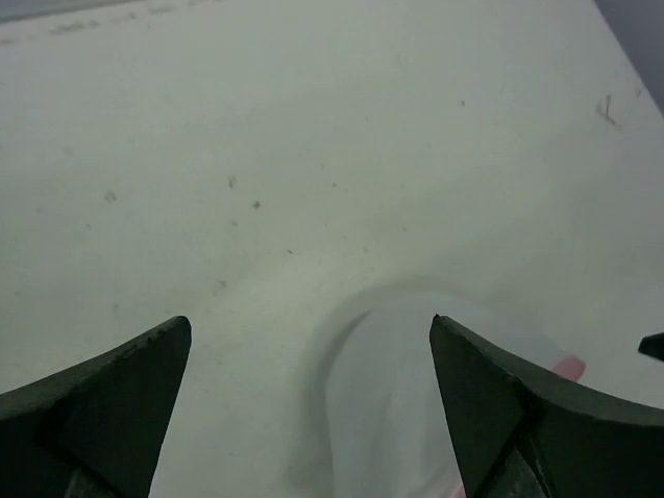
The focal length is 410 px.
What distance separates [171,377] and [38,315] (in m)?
0.216

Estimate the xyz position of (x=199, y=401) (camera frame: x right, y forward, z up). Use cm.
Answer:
(-9.6, 29.4, -11.1)

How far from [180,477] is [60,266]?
172 millimetres

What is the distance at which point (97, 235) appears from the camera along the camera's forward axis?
0.304 m

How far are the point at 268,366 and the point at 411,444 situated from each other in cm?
13.4

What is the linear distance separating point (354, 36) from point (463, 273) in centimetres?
26.7

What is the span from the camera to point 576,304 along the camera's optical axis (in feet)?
1.362

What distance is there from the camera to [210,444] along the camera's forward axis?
0.947 feet

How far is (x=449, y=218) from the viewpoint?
39.7cm

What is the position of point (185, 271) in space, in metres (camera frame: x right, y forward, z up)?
(-0.113, 0.315, -0.017)

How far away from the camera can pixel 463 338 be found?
0.375 ft

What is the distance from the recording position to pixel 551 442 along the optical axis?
0.226 feet

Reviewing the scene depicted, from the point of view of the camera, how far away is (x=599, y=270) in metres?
0.437

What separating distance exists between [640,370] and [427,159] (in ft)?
1.036

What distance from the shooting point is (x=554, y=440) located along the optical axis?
0.068m

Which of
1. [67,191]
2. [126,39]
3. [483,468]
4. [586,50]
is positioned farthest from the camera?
[586,50]

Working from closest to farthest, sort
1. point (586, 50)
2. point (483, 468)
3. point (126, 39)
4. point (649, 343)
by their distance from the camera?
point (483, 468), point (649, 343), point (126, 39), point (586, 50)

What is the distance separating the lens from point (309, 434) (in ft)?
1.014

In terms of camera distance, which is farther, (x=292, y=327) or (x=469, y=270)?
(x=469, y=270)

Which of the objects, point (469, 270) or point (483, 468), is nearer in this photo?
point (483, 468)

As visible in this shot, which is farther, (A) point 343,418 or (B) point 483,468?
(A) point 343,418

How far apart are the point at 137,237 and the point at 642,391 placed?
0.507 metres

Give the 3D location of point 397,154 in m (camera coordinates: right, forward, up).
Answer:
(0.065, 0.399, 0.093)
